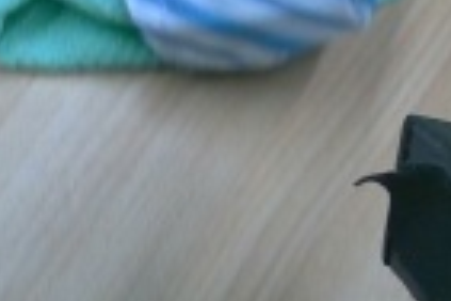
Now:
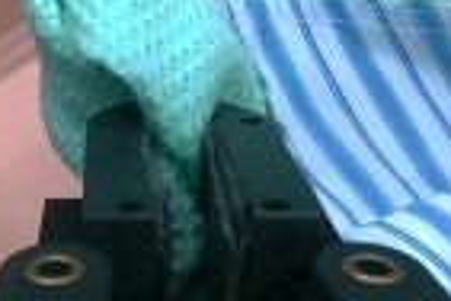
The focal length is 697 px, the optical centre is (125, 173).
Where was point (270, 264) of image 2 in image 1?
on the gripper
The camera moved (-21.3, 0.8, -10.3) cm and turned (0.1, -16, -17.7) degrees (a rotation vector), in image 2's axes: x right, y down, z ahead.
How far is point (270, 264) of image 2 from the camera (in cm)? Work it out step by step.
Match in image 1: it moves with the camera, so can't triangulate
Estimated depth ≈ 8.0 cm
